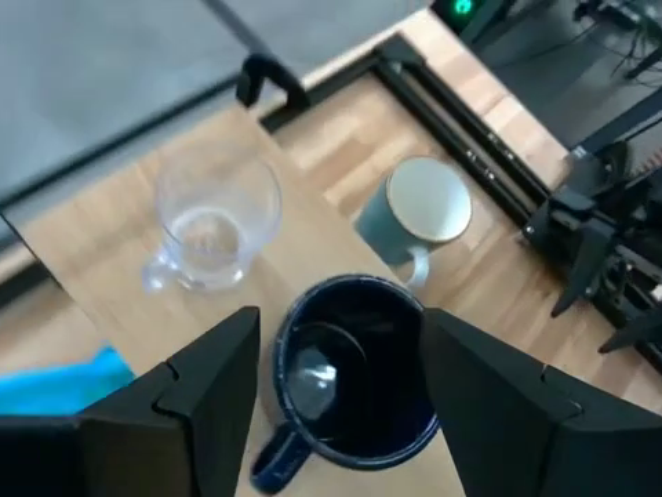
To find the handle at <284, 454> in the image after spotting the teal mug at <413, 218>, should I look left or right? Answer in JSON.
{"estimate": "left"}
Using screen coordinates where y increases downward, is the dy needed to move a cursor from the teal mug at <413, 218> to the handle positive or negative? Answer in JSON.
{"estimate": "positive"}
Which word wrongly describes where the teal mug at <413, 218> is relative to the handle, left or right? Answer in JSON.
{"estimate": "left"}
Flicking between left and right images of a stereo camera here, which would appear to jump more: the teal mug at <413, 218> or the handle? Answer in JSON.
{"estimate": "the handle"}
